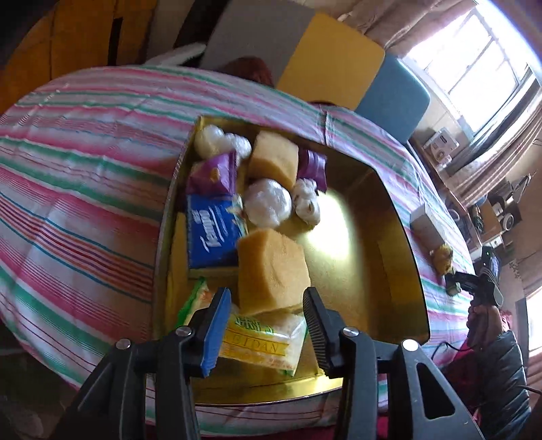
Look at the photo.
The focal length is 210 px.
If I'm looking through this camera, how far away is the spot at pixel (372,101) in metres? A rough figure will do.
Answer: 0.75 m
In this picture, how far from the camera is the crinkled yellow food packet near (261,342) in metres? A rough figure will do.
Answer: 0.13 m
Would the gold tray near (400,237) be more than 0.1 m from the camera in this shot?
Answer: yep
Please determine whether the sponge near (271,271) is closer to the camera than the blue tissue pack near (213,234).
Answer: yep
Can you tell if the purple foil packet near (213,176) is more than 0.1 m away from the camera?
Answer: yep
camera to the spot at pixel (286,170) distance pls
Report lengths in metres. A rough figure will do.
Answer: 0.22 m
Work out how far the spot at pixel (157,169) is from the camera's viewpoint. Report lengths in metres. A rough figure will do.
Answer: 0.21 m
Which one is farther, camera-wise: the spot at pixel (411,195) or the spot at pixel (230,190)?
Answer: the spot at pixel (411,195)
